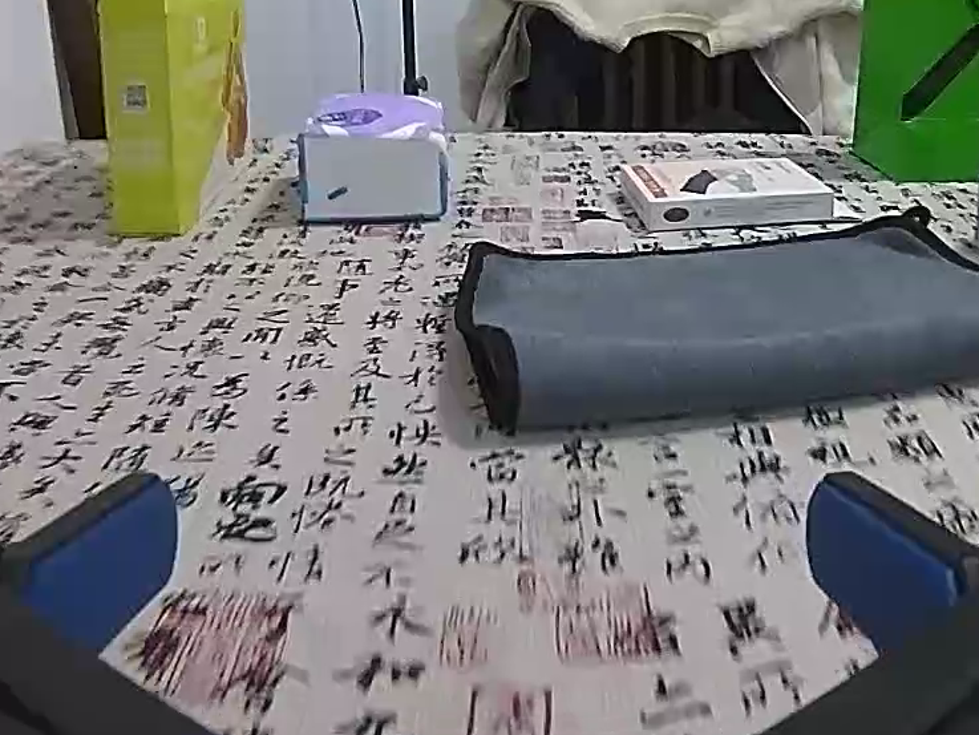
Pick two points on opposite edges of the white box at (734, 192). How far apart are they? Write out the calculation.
True span ≈ 14.4 cm
Endpoints: (628, 196), (831, 189)
Span in the image = √((831 − 628)² + (196 − 189)²) = 203 px
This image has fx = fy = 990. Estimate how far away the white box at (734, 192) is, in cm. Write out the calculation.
Depth = focal length × true span / span in the image = 990 × 14.4 / 203 = 70.2 cm
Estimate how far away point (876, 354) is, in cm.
42.2
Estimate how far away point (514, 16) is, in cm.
157.2
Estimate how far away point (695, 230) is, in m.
0.658
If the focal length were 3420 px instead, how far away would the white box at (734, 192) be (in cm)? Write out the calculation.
Depth = focal length × true span / span in the image = 3420 × 14.4 / 203 = 242.6 cm
